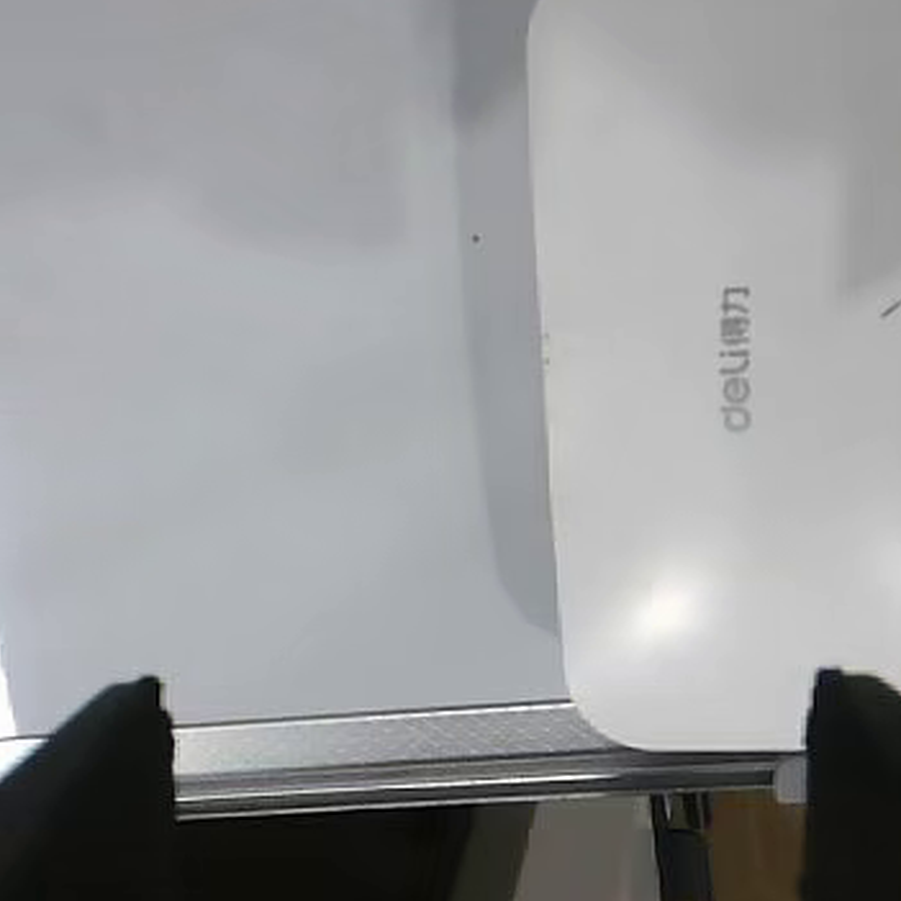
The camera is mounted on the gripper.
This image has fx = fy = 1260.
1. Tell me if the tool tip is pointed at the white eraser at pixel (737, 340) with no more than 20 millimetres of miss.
nope
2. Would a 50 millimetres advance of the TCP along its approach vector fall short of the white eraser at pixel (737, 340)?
yep
